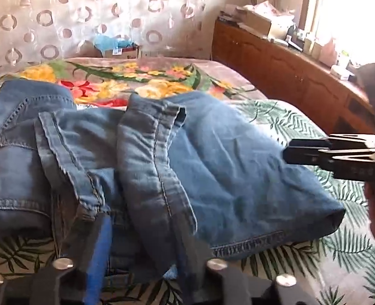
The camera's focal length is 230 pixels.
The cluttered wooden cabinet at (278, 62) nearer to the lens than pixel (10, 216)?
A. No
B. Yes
A.
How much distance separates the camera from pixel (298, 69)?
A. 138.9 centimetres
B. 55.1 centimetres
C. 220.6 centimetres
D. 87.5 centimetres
A.
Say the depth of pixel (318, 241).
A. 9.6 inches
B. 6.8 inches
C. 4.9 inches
A.
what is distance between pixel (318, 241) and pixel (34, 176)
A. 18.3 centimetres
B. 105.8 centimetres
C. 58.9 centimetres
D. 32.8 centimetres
D.
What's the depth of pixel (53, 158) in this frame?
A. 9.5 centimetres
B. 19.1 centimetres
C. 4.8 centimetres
B.
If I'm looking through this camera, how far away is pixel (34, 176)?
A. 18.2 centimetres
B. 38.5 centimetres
A.
